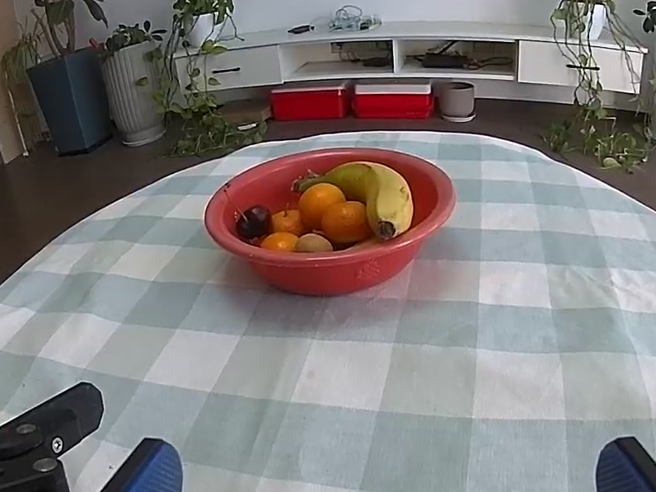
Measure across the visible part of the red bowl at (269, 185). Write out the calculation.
Physical size ≈ 17.6 cm
Edge pixels: (204, 221), (444, 221)
Size in the image = 444 − 204 = 240 px
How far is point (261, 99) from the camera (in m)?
2.271
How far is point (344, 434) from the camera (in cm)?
27.1
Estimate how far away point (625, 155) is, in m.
1.740
